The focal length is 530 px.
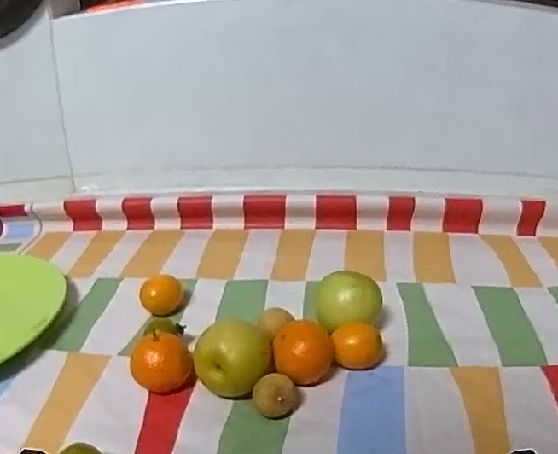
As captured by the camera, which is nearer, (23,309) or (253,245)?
(23,309)

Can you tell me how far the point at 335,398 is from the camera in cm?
32.1

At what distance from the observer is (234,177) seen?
57.2 centimetres

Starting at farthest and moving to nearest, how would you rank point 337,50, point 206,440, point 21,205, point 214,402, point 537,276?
point 21,205 → point 337,50 → point 537,276 → point 214,402 → point 206,440

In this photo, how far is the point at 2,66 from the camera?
538 millimetres

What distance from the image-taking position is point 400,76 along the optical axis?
513 millimetres

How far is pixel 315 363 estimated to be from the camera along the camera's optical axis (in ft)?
1.061

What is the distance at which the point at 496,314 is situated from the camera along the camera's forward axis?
0.403 metres

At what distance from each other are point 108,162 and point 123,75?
4.08 inches

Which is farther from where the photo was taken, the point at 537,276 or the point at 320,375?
the point at 537,276

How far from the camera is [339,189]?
55.3cm

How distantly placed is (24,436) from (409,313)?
0.301 metres

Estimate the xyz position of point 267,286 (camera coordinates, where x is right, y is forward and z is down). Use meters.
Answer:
(-0.010, 0.457, 0.052)

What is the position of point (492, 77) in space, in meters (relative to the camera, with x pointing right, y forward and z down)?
(0.220, 0.502, -0.161)

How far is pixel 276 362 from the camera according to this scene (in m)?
0.327

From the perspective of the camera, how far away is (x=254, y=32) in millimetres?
508

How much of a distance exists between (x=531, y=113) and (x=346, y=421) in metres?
0.395

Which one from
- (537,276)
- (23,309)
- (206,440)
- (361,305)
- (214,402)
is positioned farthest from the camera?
(537,276)

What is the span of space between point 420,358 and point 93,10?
479 millimetres

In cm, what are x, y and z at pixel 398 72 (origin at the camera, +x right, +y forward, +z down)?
(12.1, 51.2, -16.0)

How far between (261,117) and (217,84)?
0.058m

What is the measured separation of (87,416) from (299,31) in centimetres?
40.0

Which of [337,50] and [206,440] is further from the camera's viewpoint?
[337,50]
